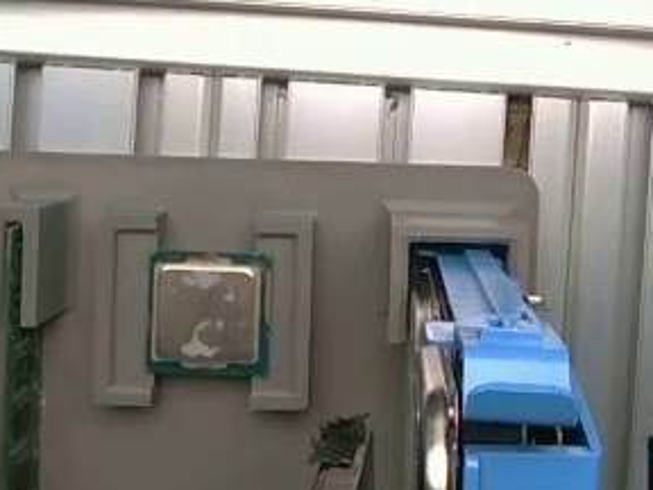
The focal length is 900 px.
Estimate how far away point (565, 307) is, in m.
0.295
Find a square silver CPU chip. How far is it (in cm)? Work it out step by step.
Location: (207, 298)
Endpoints: (206, 372), (210, 254)
Size in pixels = sqrt((210 - 206)^2 + (372 - 254)^2) = 118 px
Physical size: about 3.6 cm
Depth = focal length * physical size / size in pixels = 900 * 3.6 / 118 = 27.5 cm
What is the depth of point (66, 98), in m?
0.288
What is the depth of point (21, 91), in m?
0.289
